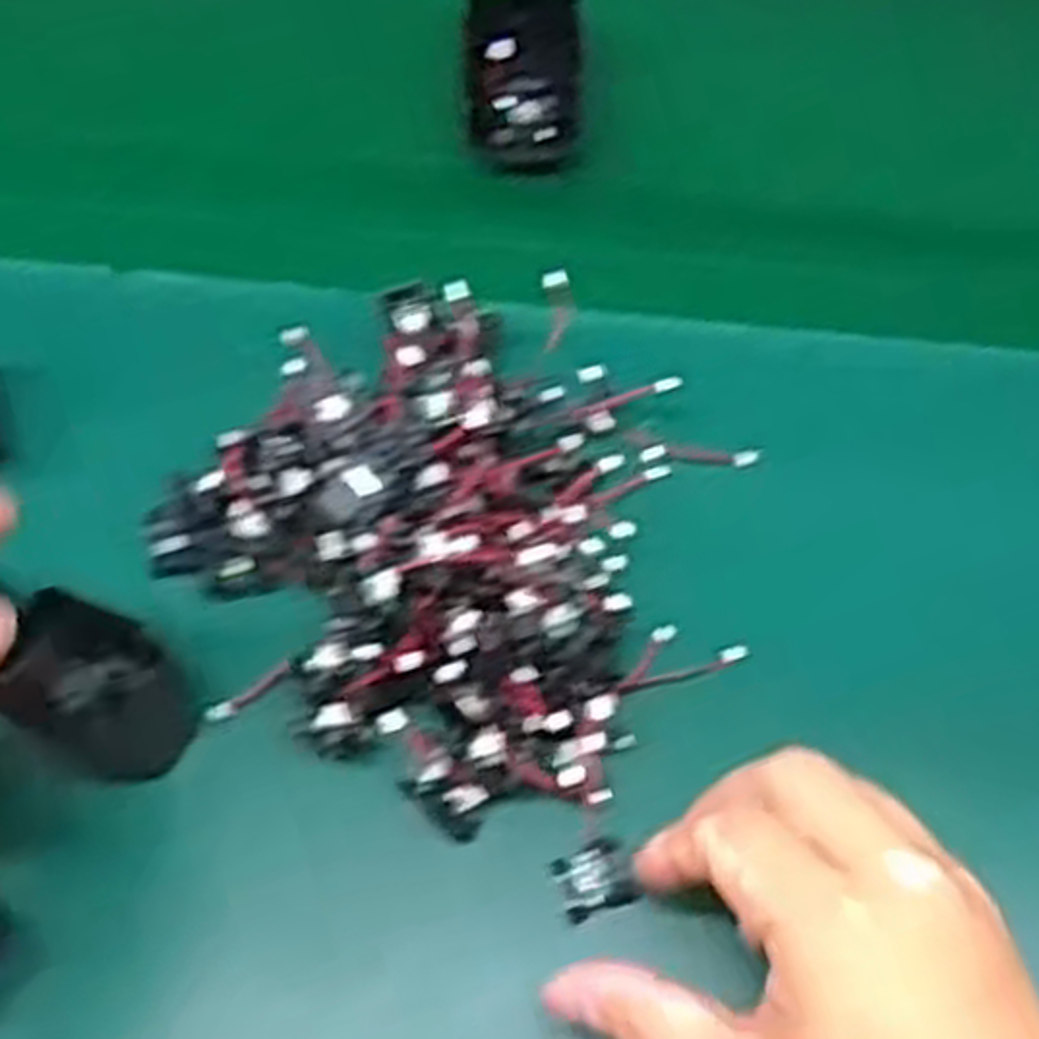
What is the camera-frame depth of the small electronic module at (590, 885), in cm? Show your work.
Edges: (558, 891), (630, 862)
True size across the line of sight ≈ 2.5 cm
Size in pixels = √((630 - 558)² + (891 - 862)²) = 78 px
Focal length ≈ 1530 px
Distance = focal length × true size / size in pixels = 1530 × 2.5 / 78 = 49.0 cm
